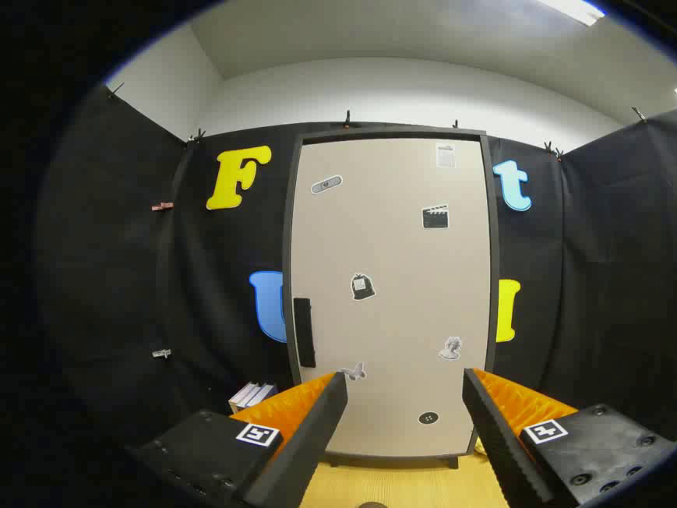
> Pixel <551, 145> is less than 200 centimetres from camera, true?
Yes.
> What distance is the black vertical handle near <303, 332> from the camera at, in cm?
45.5 centimetres.
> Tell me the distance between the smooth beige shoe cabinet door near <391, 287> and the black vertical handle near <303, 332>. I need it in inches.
7.5 inches or so.
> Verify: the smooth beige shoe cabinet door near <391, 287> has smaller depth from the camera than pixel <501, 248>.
Yes.
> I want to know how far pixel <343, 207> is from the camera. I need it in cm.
Its depth is about 45.4 centimetres.
